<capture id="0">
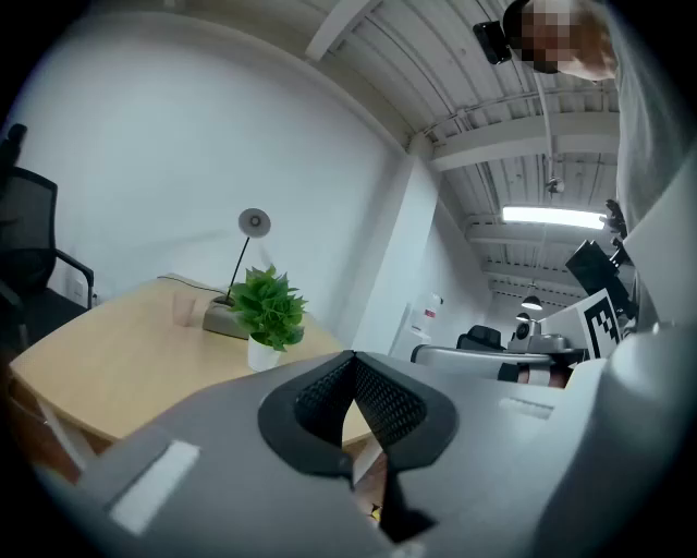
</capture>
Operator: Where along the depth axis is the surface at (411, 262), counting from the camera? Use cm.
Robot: 128.7
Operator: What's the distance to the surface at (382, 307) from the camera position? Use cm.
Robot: 117.9
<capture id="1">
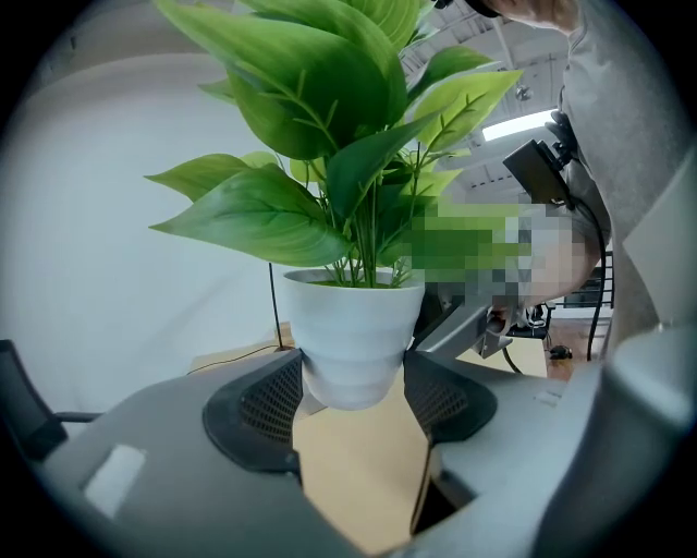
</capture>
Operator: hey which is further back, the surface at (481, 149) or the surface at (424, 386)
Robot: surface at (481, 149)
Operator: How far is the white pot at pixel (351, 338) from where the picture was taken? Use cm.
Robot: 7.2
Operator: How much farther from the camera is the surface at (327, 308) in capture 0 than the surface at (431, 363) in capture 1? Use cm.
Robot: 113.1
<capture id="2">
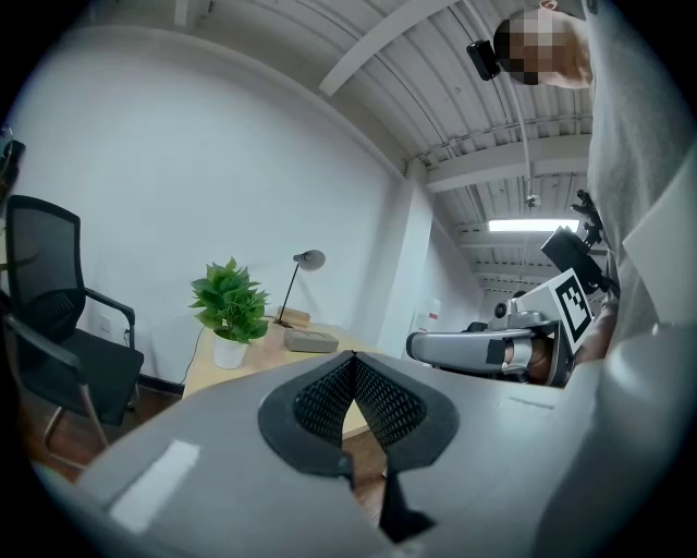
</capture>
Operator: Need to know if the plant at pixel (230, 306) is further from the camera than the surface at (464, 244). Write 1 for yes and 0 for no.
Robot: 0
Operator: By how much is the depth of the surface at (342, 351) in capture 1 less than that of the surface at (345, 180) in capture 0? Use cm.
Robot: 104.6
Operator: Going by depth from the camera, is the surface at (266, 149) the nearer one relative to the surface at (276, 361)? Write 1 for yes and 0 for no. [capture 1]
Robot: 0
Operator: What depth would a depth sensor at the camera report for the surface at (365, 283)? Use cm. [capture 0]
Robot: 119.0
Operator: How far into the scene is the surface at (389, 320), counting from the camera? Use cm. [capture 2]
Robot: 136.2
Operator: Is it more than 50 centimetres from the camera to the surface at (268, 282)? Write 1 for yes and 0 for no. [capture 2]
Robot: 1
